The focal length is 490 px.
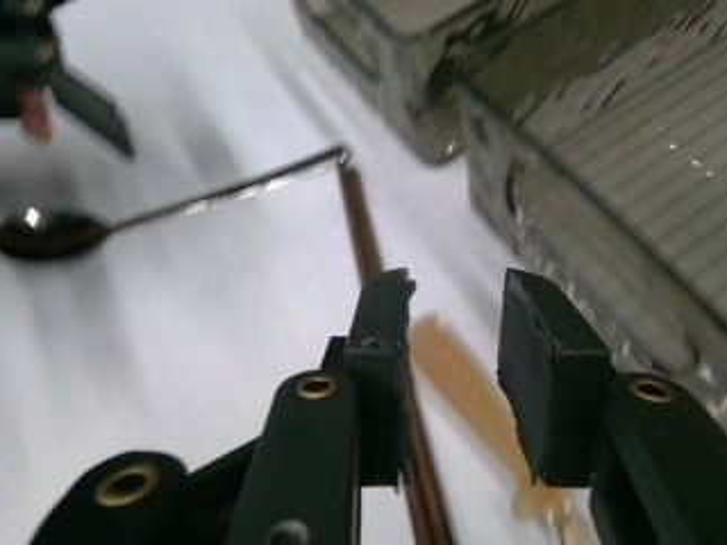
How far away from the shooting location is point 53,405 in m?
0.235

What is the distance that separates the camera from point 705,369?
4.94 inches

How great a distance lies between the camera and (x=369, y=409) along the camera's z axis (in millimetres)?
69

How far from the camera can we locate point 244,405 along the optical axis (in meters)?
0.212

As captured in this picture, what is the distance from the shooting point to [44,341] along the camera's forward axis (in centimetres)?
25.3

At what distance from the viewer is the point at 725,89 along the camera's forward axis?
0.224 metres

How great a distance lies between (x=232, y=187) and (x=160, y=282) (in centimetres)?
6.2

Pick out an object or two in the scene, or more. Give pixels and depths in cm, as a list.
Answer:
- amber-handled spoon (471, 393): 17.8 cm
- brown stick (364, 225): 23.6 cm

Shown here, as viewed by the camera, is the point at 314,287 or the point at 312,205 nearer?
the point at 314,287

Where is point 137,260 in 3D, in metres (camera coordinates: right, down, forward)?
(-0.115, -0.006, 0.263)

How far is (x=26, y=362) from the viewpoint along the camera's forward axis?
250mm

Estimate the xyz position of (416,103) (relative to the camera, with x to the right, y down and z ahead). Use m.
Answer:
(0.023, -0.071, 0.207)

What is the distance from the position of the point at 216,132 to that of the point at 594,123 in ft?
0.677

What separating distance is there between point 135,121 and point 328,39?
0.435 ft

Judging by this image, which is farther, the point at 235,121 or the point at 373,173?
the point at 235,121

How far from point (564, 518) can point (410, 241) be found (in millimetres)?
127

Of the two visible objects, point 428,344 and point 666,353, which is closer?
point 666,353

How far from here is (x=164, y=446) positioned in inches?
8.37
